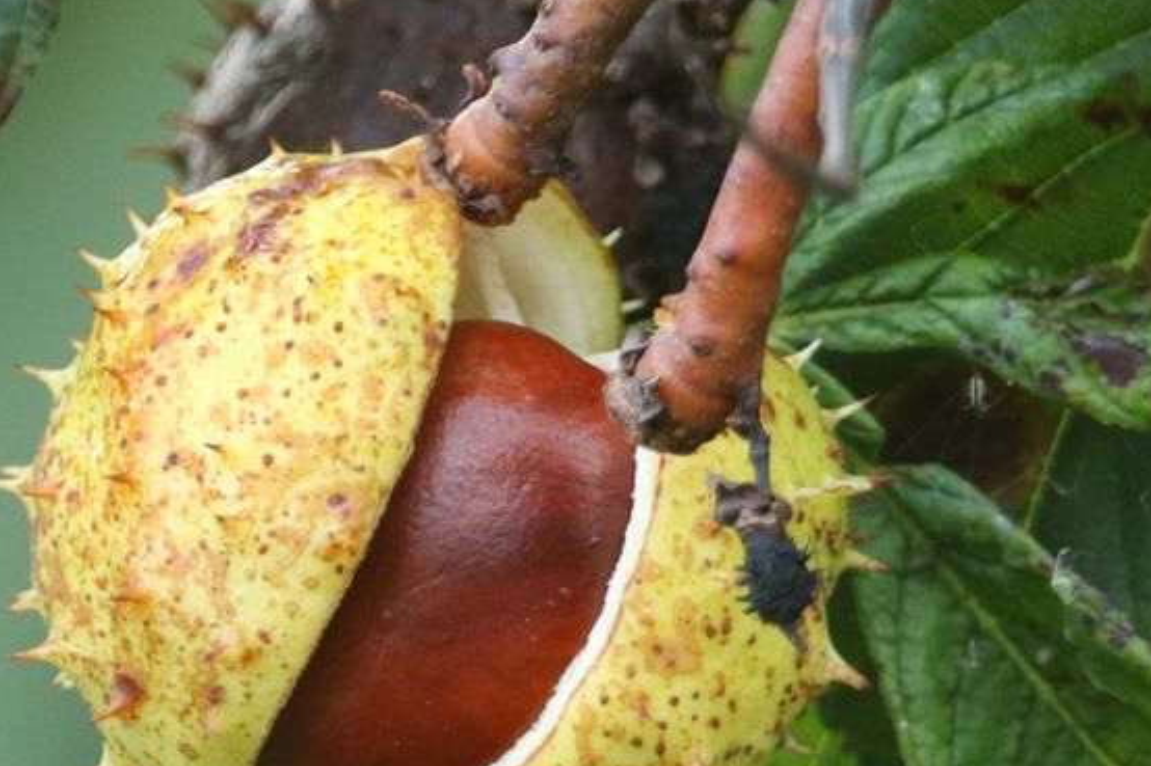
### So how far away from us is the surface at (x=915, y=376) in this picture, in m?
0.322

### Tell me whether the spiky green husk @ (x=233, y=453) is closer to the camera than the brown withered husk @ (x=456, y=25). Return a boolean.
True

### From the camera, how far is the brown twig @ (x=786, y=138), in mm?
258

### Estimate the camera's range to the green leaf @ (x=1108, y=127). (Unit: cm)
32.8

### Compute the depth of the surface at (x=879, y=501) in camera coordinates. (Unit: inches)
12.4

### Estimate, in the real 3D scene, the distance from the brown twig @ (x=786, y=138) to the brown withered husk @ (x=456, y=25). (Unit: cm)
10.5

